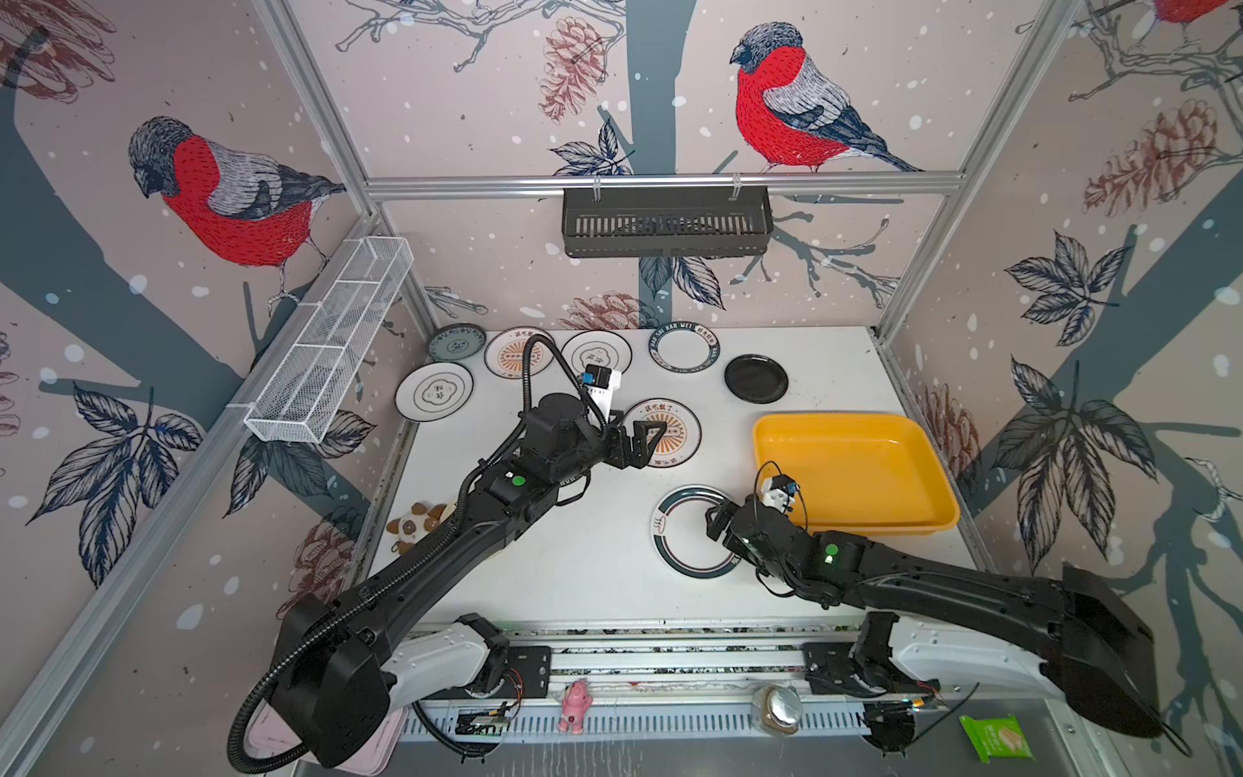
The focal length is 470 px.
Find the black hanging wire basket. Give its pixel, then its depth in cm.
(637, 221), 107.3 cm
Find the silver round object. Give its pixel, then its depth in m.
(777, 709), 0.624 m
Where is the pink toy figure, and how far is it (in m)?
(577, 698), 0.695 m
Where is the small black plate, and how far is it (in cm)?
(756, 379), 112.4 cm
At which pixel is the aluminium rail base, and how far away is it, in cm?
(643, 681), 73.4 cm
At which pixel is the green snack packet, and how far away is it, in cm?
(997, 737), 67.7 cm
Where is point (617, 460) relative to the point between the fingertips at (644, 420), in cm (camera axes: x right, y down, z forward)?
-4.1, 4.8, -8.7
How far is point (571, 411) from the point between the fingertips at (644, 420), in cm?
19.9
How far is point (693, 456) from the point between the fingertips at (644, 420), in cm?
26.1
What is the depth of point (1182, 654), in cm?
58.2
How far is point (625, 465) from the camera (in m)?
0.666
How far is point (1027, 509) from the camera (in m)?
0.809
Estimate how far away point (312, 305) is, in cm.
77.7
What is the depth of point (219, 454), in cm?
59.5
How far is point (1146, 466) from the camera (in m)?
0.609
